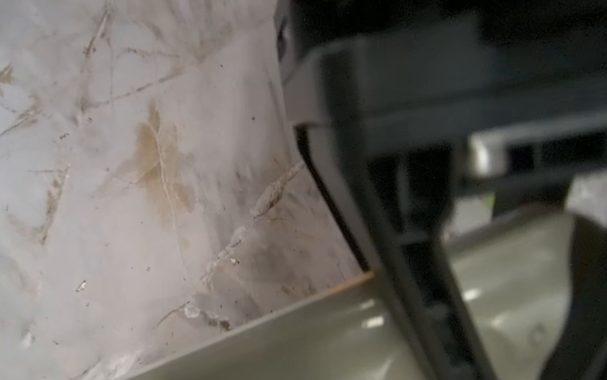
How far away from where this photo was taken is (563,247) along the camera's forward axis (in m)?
0.10

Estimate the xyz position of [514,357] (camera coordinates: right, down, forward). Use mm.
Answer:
(41, 31, 92)

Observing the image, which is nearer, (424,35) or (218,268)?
(424,35)

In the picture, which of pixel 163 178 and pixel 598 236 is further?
pixel 163 178

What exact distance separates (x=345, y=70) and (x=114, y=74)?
0.659 feet

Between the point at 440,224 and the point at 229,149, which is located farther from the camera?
the point at 229,149

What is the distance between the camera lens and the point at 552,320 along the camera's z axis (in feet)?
0.30

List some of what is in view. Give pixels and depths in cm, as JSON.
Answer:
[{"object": "remote control", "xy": [257, 355], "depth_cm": 9.2}]

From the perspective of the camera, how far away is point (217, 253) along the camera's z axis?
23.3 centimetres

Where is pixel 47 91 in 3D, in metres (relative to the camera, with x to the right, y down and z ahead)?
(-0.126, -0.045, 0.203)

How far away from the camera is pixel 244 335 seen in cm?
9.6

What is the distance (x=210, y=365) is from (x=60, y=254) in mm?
132

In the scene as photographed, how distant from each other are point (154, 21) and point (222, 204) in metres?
0.10

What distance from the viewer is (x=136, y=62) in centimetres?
23.4

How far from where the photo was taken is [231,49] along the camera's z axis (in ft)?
0.90

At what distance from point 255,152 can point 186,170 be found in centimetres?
4.6

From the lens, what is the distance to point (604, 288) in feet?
0.28

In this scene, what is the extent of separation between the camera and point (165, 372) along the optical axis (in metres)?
0.09
